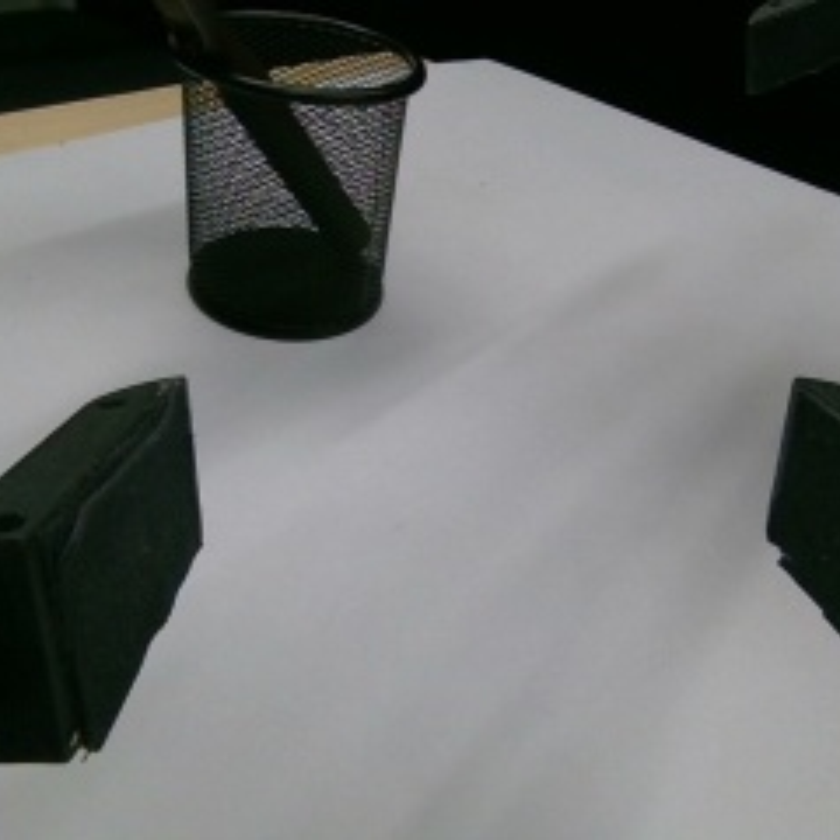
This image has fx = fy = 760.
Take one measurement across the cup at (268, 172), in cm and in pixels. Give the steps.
True size ≈ 7.5 cm
Endpoints: (187, 157), (393, 196)
Size in the image = √((393 − 187)² + (196 − 157)²) = 210 px
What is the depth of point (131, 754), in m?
0.17
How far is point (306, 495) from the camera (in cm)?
24.4
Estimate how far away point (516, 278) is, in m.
0.38
